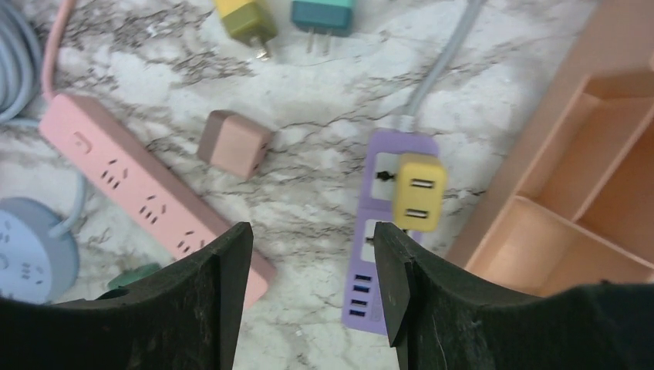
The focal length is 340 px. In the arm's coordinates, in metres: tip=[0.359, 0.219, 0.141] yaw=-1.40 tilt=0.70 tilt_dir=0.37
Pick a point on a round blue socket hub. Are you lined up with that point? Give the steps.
Round blue socket hub: at (39, 257)
Going straight down, the gripper lands at: (345, 179)
Gap right in the image ≈ -0.277 m
Gap up in the image ≈ -0.072 m
Image right, in the arm's axes = (cos(yaw), sin(yaw)) = (cos(-1.40), sin(-1.40)) = (0.170, -0.985)
Image up, in the arm's axes = (-sin(yaw), cos(yaw)) = (0.985, 0.170)
Move = gap right * image right + gap up * image up = -0.277 * (0.170, -0.985) + (-0.072) * (0.985, 0.170) = (-0.118, 0.261) m
Goal = tip + move = (0.359, 0.219) + (-0.118, 0.261) = (0.241, 0.480) m
Distance to move = sqrt((-0.118)^2 + 0.261^2) = 0.286 m
Lined up (within 0.02 m)? 0.286 >= 0.02, so no
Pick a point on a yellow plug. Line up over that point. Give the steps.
Yellow plug: at (421, 179)
Going straight down, the gripper lands at: (345, 179)
Gap right in the image ≈ 0.051 m
Gap up in the image ≈ 0.015 m
Image right, in the arm's axes = (cos(yaw), sin(yaw)) = (cos(-1.40), sin(-1.40)) = (0.170, -0.985)
Image up, in the arm's axes = (-sin(yaw), cos(yaw)) = (0.985, 0.170)
Move = gap right * image right + gap up * image up = 0.051 * (0.170, -0.985) + 0.015 * (0.985, 0.170) = (0.023, -0.048) m
Goal = tip + move = (0.359, 0.219) + (0.023, -0.048) = (0.382, 0.171) m
Distance to move = sqrt(0.023^2 + (-0.048)^2) = 0.053 m
Lined up before the move (within 0.02 m)? 0.053 >= 0.02, so no
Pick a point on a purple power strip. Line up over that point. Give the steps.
Purple power strip: at (391, 142)
Going straight down, the gripper lands at: (345, 179)
Gap right in the image ≈ 0.035 m
Gap up in the image ≈ 0.033 m
Image right, in the arm's axes = (cos(yaw), sin(yaw)) = (cos(-1.40), sin(-1.40)) = (0.170, -0.985)
Image up, in the arm's axes = (-sin(yaw), cos(yaw)) = (0.985, 0.170)
Move = gap right * image right + gap up * image up = 0.035 * (0.170, -0.985) + 0.033 * (0.985, 0.170) = (0.038, -0.029) m
Goal = tip + move = (0.359, 0.219) + (0.038, -0.029) = (0.397, 0.190) m
Distance to move = sqrt(0.038^2 + (-0.029)^2) = 0.048 m
Lined up before the move (within 0.02 m)? 0.048 >= 0.02, so no
